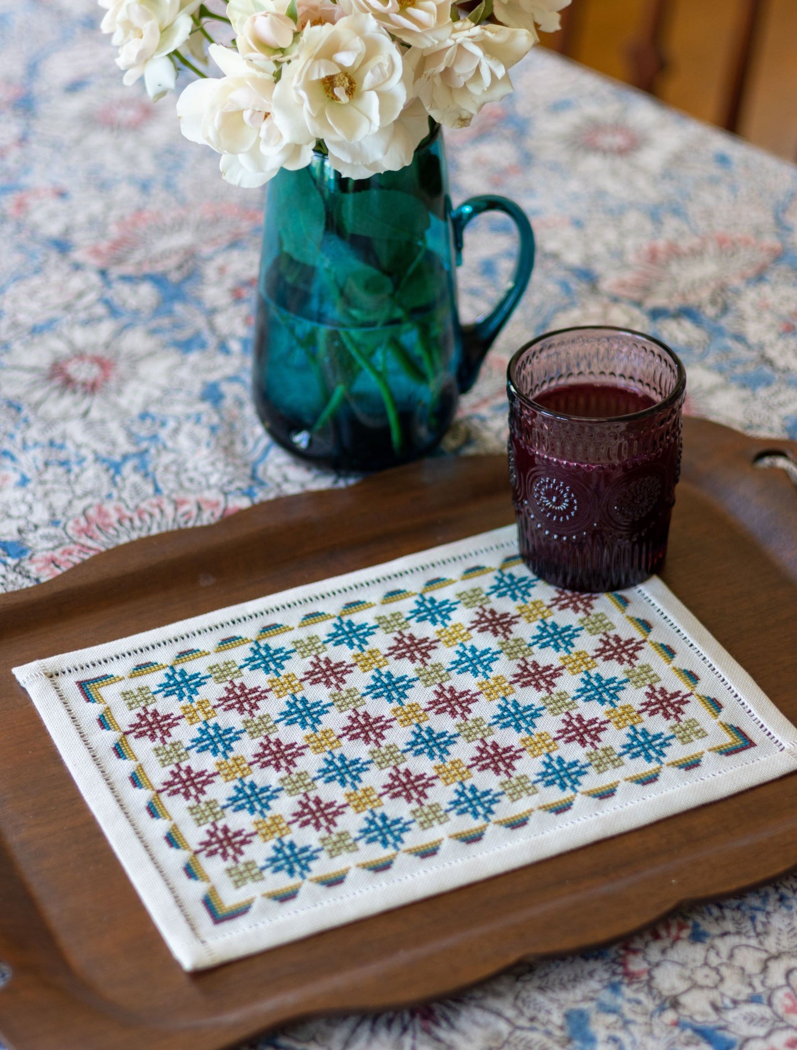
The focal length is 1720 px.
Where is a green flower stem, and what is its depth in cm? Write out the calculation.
Location: (381, 390)
Endpoints: (341, 328), (400, 453)
Size in the image = sqrt((400 - 341)**2 + (453 - 328)**2) = 138 px
True size ~ 7.4 cm
Depth = focal length * true size / size in the image = 1720 * 7.4 / 138 = 92.2 cm
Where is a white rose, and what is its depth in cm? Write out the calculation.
Location: (340, 83)
Endpoints: (283, 133), (390, 39)
Size in the image = sqrt((390 - 283)**2 + (133 - 39)**2) = 142 px
True size ~ 6.4 cm
Depth = focal length * true size / size in the image = 1720 * 6.4 / 142 = 77.5 cm
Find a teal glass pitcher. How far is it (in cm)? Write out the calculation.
Location: (370, 310)
Endpoints: (338, 467), (436, 127)
Size in the image = sqrt((436 - 338)**2 + (467 - 127)**2) = 354 px
True size ~ 18.8 cm
Depth = focal length * true size / size in the image = 1720 * 18.8 / 354 = 91.3 cm
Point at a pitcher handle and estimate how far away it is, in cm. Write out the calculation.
Location: (513, 292)
Endpoints: (469, 389), (502, 197)
Size in the image = sqrt((502 - 469)**2 + (389 - 197)**2) = 195 px
True size ~ 10.8 cm
Depth = focal length * true size / size in the image = 1720 * 10.8 / 195 = 95.3 cm
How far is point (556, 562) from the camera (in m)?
0.887
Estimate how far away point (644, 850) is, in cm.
77.1
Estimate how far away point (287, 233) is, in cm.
88.8
